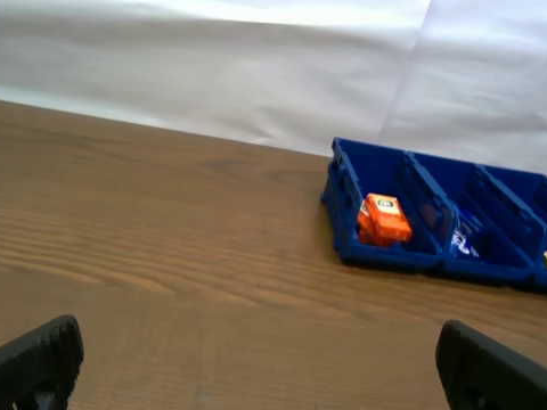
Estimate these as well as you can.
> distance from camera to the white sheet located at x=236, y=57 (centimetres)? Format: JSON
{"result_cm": 53.0}
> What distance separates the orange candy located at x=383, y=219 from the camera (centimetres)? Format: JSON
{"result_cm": 39.7}
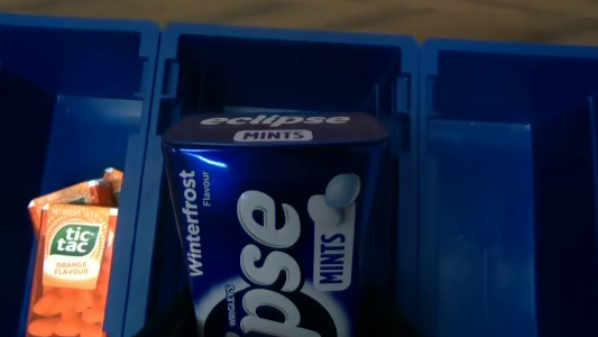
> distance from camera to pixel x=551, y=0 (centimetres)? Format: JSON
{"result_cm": 23.6}
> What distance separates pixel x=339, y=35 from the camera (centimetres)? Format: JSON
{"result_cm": 14.4}
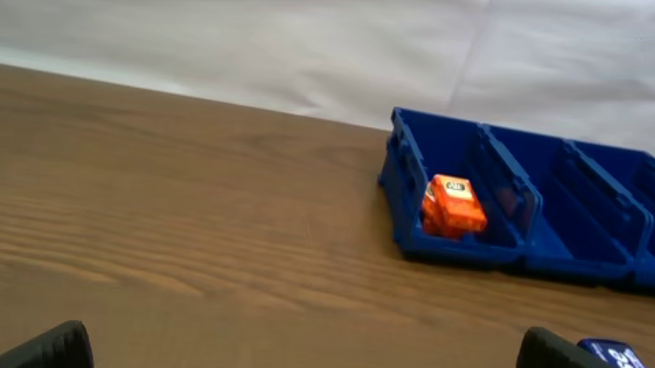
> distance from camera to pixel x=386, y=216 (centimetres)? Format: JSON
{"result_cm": 44.7}
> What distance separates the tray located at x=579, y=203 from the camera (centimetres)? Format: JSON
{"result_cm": 46.0}
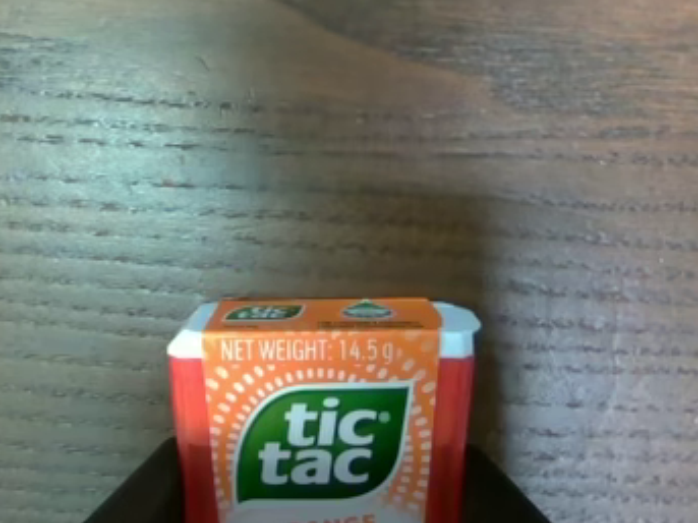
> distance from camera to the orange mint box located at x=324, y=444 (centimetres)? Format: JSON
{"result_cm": 7.8}
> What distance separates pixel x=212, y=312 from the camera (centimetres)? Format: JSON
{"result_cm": 8.5}
